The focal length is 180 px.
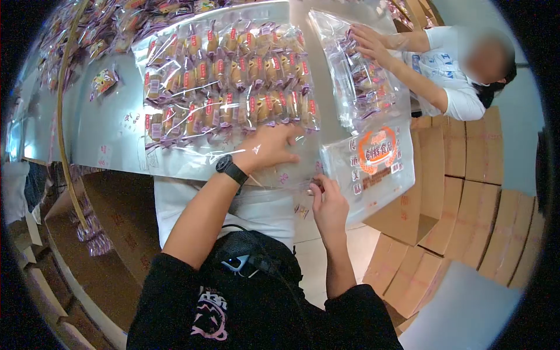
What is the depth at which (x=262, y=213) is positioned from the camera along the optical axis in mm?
479

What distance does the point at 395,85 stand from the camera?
1.572 feet

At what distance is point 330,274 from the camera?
1.208ft

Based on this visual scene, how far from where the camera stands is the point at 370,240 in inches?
55.43

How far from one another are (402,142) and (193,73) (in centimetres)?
62.9

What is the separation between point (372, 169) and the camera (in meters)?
0.46

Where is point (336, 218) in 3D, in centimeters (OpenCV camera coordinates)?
(12.3, 9.4, 34.9)

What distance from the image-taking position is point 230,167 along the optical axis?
27.7cm

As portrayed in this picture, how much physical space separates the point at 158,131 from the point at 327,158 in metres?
0.35

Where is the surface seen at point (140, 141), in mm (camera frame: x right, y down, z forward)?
(-284, -67, 293)

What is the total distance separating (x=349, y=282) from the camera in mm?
344

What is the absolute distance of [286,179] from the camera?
391 millimetres

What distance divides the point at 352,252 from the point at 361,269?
237mm

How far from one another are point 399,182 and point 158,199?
766 millimetres

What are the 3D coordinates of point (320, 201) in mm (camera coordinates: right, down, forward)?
(97, 62, 387)

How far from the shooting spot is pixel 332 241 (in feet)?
1.14

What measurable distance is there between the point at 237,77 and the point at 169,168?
0.23 metres
